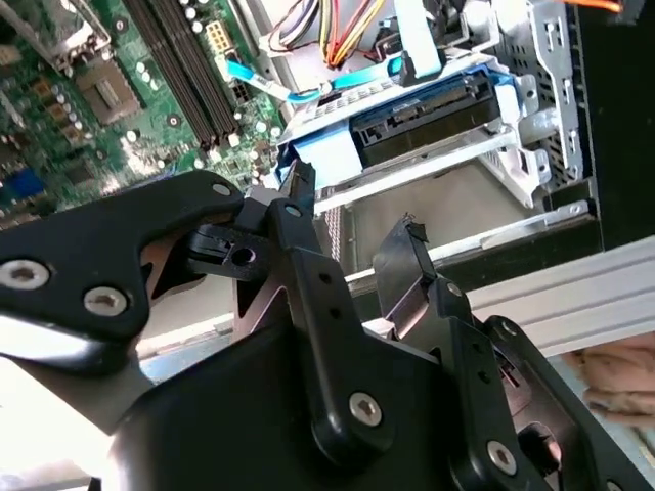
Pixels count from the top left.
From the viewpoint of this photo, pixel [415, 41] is 13.1 centimetres away.
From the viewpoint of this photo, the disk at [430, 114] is 18.9 centimetres away.
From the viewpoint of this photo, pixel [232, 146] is 33.4 centimetres away.
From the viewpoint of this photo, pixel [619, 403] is 79.3 centimetres away.
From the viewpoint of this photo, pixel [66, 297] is 6.2 centimetres away.
